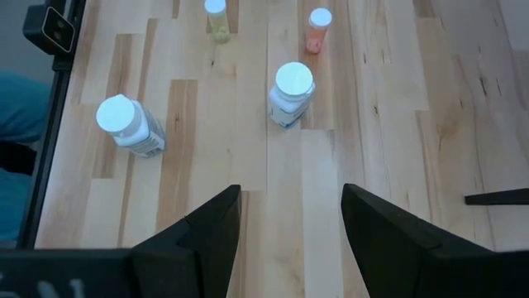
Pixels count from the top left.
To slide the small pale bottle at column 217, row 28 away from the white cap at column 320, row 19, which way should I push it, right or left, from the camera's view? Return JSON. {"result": "left"}
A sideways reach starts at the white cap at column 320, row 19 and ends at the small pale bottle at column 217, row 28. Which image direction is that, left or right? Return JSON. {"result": "left"}
